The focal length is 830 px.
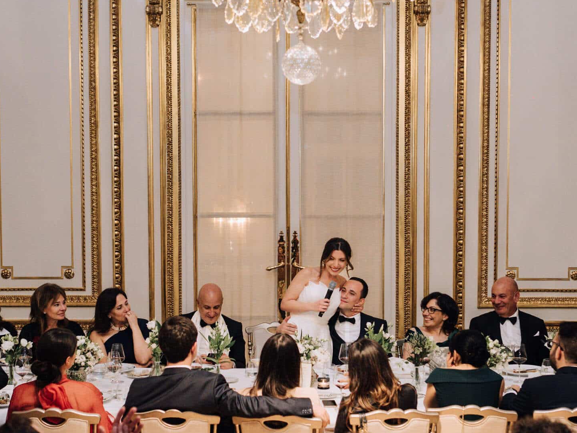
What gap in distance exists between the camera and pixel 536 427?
2.40m

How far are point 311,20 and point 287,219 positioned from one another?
220cm

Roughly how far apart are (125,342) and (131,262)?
1419 millimetres

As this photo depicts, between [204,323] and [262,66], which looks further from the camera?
[262,66]

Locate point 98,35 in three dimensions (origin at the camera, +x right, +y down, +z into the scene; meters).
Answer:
(-1.54, -1.46, 6.74)

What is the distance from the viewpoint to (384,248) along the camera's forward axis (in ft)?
22.3

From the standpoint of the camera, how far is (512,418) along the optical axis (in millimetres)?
3683

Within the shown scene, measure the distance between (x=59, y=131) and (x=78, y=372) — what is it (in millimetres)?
2747

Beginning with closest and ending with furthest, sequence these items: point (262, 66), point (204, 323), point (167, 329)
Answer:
1. point (167, 329)
2. point (204, 323)
3. point (262, 66)

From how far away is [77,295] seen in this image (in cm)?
685

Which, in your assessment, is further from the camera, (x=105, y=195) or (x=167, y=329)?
(x=105, y=195)

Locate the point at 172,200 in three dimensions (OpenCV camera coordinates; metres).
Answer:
(-0.95, -0.13, 6.83)

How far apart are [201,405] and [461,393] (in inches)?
48.6

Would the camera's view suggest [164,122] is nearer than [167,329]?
No

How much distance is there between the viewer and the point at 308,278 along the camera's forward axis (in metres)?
6.04

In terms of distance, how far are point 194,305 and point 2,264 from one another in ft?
5.29

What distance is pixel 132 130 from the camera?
22.3 feet

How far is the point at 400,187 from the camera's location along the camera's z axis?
6.76 meters

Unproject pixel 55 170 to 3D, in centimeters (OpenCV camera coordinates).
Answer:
(-190, -37, 681)

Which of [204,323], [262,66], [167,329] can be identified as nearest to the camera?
[167,329]

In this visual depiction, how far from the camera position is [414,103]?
6.71 metres

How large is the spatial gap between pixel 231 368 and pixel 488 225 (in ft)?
8.55

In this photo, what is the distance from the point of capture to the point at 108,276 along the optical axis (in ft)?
22.5
